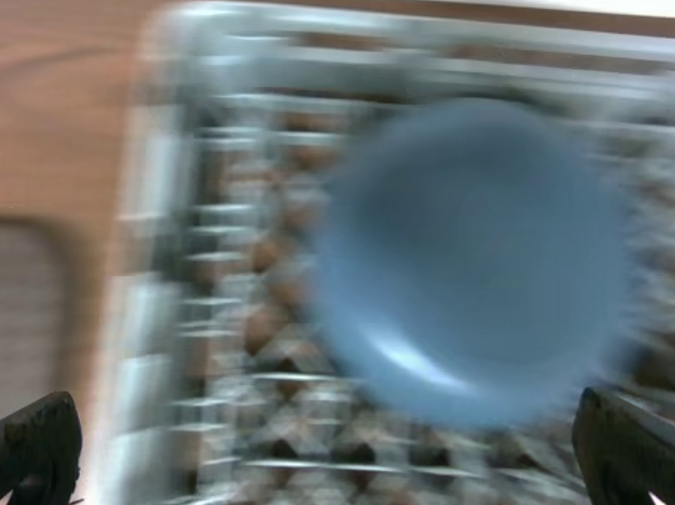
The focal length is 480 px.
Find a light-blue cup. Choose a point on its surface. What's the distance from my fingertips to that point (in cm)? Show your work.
Where the fingertips would meet: at (329, 431), depth ≈ 9.5 cm
Light-blue cup: at (474, 287), depth ≈ 25.5 cm
Forward = object depth - fingertip depth = 25.5 - 9.5 = 16.0 cm
Right of the fingertips ≈ 7.7 cm
Down from the fingertips ≈ -1.8 cm
Straight-line distance = √(forward² + right² + down²) = √(16.0² + 7.7² + (-1.8)²) = 17.8 cm
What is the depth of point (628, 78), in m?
0.325
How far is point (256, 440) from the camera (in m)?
0.317
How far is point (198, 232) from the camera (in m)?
0.336
